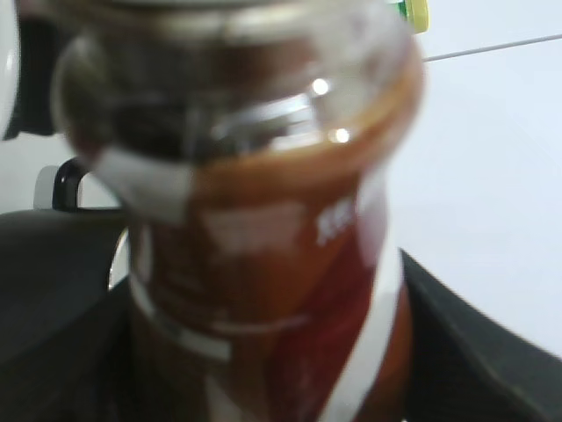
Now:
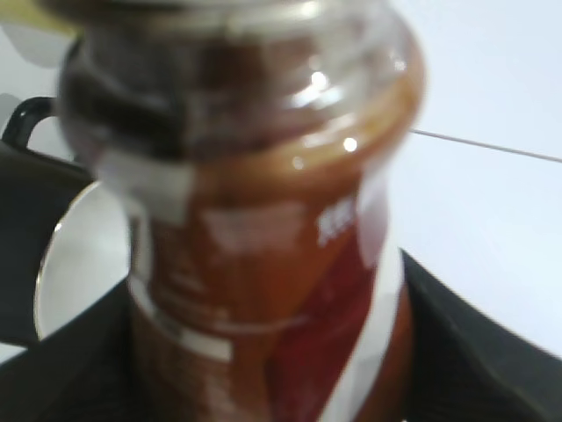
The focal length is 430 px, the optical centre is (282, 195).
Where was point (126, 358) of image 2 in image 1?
on the gripper
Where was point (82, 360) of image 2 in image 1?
on the gripper
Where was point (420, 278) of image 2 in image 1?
on the gripper
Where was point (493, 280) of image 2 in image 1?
out of view
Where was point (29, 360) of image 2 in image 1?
on the gripper
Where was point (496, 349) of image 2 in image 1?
on the gripper
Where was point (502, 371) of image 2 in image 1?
on the gripper
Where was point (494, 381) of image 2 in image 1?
on the gripper
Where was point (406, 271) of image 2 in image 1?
on the gripper
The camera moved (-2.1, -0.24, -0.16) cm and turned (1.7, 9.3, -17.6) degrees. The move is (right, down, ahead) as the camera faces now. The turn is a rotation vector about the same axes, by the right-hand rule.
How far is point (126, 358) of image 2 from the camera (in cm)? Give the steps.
Same point in image 1: it moves with the camera, so can't triangulate
Depth by eye ≈ 8.6 cm
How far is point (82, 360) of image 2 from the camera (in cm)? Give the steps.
Same point in image 1: it moves with the camera, so can't triangulate
Depth by eye ≈ 7.2 cm
